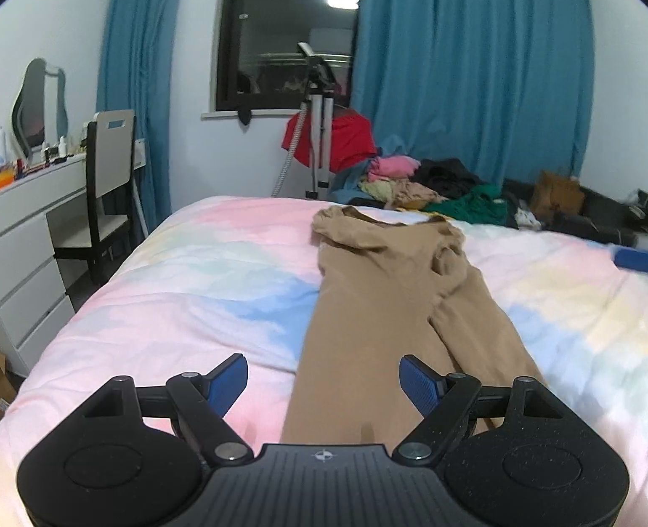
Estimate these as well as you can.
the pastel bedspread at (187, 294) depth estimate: 14.6 in
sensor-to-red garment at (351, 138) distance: 52.2 in
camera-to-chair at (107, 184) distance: 41.6 in
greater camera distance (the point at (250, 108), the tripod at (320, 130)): The point at (250, 108)
